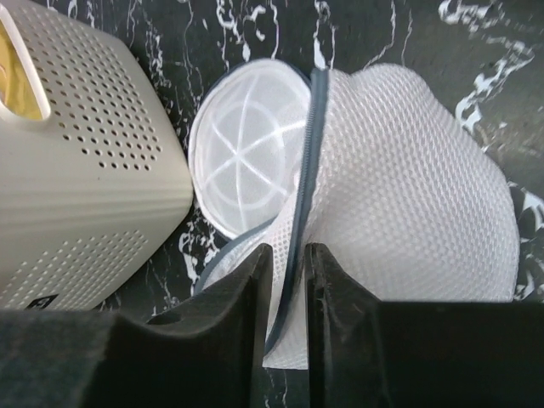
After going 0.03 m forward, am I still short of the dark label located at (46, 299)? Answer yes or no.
yes
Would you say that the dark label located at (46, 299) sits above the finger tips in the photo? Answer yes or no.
no
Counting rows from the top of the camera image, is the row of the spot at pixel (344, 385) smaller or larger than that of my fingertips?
larger
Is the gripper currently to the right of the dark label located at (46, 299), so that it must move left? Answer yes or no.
yes
